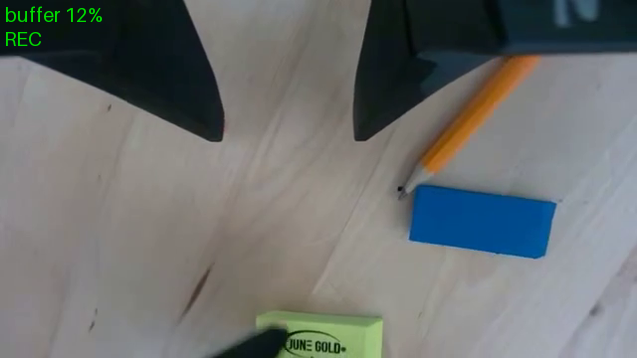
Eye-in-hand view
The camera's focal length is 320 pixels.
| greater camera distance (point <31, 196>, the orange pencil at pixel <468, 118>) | point <31, 196> |
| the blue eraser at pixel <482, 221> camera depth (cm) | 11 |
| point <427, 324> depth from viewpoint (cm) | 13 |
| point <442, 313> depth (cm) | 13 |
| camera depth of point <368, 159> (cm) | 12 |
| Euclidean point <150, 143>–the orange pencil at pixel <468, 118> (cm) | 12 |
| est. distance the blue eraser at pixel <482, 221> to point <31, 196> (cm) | 18 |
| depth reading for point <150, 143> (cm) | 13 |
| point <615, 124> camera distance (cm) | 11 |
